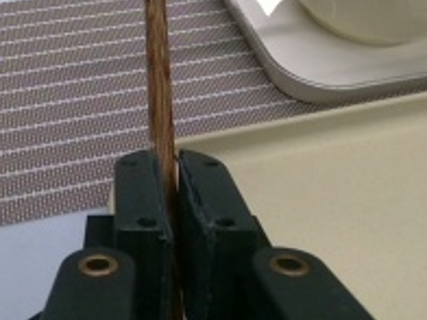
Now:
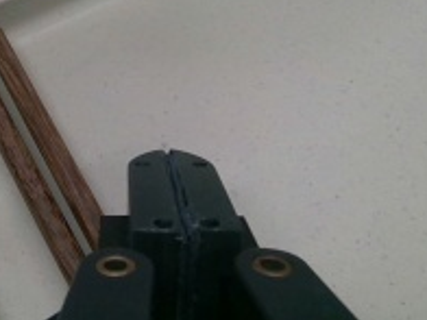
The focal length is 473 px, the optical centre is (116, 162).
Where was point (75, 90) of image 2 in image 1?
hidden
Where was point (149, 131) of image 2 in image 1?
hidden
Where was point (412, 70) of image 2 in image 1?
out of view
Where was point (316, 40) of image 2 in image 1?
[412, 225]
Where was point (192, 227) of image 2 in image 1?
on the gripper
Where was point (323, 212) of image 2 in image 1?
out of view
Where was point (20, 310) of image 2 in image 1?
out of view
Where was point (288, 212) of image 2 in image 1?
out of view
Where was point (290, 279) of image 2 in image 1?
on the gripper
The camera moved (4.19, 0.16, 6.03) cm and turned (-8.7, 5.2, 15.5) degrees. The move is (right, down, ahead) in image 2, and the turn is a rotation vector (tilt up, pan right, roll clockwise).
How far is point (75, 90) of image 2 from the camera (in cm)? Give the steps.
Same point in image 1: hidden, so can't triangulate
Estimated depth ≈ 13.5 cm
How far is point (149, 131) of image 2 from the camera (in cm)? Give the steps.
Same point in image 1: hidden, so can't triangulate
Estimated depth ≈ 12.7 cm
